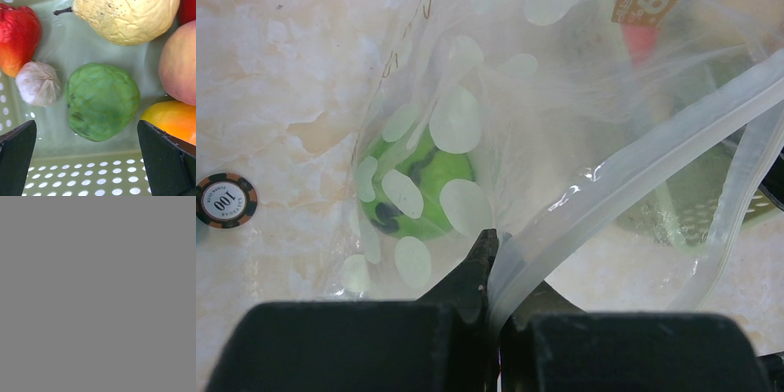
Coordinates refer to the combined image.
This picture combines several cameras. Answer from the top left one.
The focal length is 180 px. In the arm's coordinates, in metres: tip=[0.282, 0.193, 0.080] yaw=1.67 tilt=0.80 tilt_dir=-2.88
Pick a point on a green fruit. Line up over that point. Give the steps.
Green fruit: pixel (102, 100)
Where the gripper would land: (89, 119)
Error right in the picture ≈ 0.011 m
Error up in the picture ≈ 0.019 m
Picture right, in the arm's axes = (cos(yaw), sin(yaw)) = (cos(1.67), sin(1.67)) = (-0.099, 0.995)
Picture up, in the arm's axes = (-sin(yaw), cos(yaw)) = (-0.995, -0.099)
Move = error right × picture right + error up × picture up = 0.011 × (-0.099, 0.995) + 0.019 × (-0.995, -0.099) = (-0.020, 0.009) m
Goal = tip + move = (0.282, 0.193) + (-0.020, 0.009) = (0.262, 0.202) m
Length of the move = √((-0.020)² + 0.009²) = 0.022 m
Already lined up (within 0.02 m)? 0.022 ≥ 0.02, so no
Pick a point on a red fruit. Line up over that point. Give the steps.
Red fruit: pixel (10, 37)
Where the gripper would land: (89, 119)
Error right in the picture ≈ -0.074 m
Error up in the picture ≈ 0.077 m
Picture right, in the arm's axes = (cos(yaw), sin(yaw)) = (cos(1.67), sin(1.67)) = (-0.099, 0.995)
Picture up, in the arm's axes = (-sin(yaw), cos(yaw)) = (-0.995, -0.099)
Move = error right × picture right + error up × picture up = -0.074 × (-0.099, 0.995) + 0.077 × (-0.995, -0.099) = (-0.069, -0.081) m
Goal = tip + move = (0.282, 0.193) + (-0.069, -0.081) = (0.213, 0.112) m
Length of the move = √((-0.069)² + (-0.081)²) = 0.106 m
Already lined up (within 0.02 m)? 0.106 ≥ 0.02, so no
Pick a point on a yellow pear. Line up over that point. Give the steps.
Yellow pear: pixel (126, 16)
Where the gripper would land: (89, 119)
Error right in the picture ≈ 0.031 m
Error up in the picture ≈ 0.084 m
Picture right, in the arm's axes = (cos(yaw), sin(yaw)) = (cos(1.67), sin(1.67)) = (-0.099, 0.995)
Picture up, in the arm's axes = (-sin(yaw), cos(yaw)) = (-0.995, -0.099)
Move = error right × picture right + error up × picture up = 0.031 × (-0.099, 0.995) + 0.084 × (-0.995, -0.099) = (-0.087, 0.023) m
Goal = tip + move = (0.282, 0.193) + (-0.087, 0.023) = (0.195, 0.216) m
Length of the move = √((-0.087)² + 0.023²) = 0.090 m
Already lined up (within 0.02 m)? 0.090 ≥ 0.02, so no
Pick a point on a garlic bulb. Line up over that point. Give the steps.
Garlic bulb: pixel (39, 83)
Where the gripper would land: (89, 119)
Error right in the picture ≈ -0.054 m
Error up in the picture ≈ 0.034 m
Picture right, in the arm's axes = (cos(yaw), sin(yaw)) = (cos(1.67), sin(1.67)) = (-0.099, 0.995)
Picture up, in the arm's axes = (-sin(yaw), cos(yaw)) = (-0.995, -0.099)
Move = error right × picture right + error up × picture up = -0.054 × (-0.099, 0.995) + 0.034 × (-0.995, -0.099) = (-0.028, -0.057) m
Goal = tip + move = (0.282, 0.193) + (-0.028, -0.057) = (0.254, 0.136) m
Length of the move = √((-0.028)² + (-0.057)²) = 0.064 m
Already lined up (within 0.02 m)? 0.064 ≥ 0.02, so no
